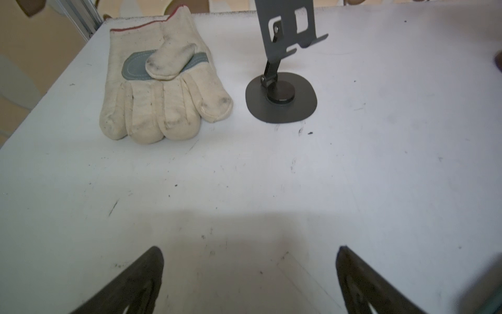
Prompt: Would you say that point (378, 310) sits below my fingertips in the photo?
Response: yes

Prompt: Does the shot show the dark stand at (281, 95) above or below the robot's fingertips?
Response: above

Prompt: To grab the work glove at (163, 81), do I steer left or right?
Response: left

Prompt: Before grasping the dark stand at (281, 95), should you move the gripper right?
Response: yes

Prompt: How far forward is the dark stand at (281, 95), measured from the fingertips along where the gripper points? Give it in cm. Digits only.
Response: 14.4

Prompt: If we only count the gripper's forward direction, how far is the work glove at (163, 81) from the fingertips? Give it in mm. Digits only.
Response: 160

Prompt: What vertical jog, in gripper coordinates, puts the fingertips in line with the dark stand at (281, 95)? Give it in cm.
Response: up 5.6

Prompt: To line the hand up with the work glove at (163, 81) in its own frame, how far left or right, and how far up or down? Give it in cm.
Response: left 10.3 and up 6.8

